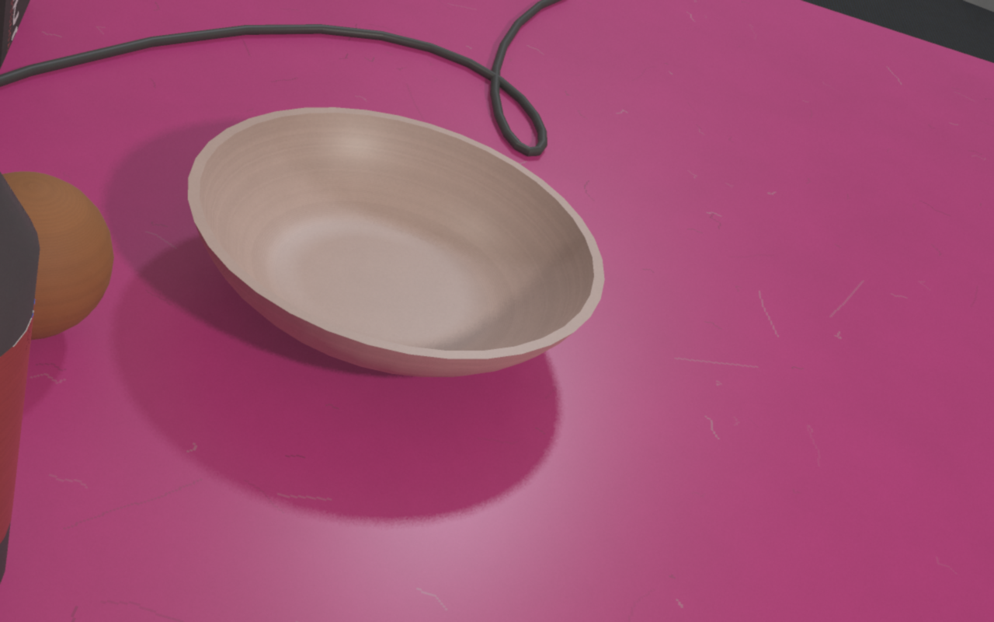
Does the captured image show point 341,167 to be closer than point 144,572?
No

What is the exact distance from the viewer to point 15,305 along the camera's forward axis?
218 mm

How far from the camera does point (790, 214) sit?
49.1 centimetres

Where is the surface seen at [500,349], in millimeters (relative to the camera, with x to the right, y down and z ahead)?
(1, 9, 329)

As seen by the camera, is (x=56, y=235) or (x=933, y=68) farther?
(x=933, y=68)

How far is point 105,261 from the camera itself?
0.314 m

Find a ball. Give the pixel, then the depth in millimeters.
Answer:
(64,251), 303 millimeters

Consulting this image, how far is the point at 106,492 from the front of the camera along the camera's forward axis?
29.3cm

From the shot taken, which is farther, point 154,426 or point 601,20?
point 601,20

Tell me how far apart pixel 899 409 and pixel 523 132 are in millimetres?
165

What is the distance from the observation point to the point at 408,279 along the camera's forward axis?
0.382m

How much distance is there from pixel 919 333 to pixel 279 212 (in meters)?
0.218

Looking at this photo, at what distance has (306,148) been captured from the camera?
0.396 meters

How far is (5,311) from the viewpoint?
0.707 ft

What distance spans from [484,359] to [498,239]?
83 mm

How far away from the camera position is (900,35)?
68.6 cm

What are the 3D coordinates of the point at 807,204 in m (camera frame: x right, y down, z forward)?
(0.117, -0.040, 0.502)

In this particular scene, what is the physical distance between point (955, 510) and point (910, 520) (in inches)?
0.73
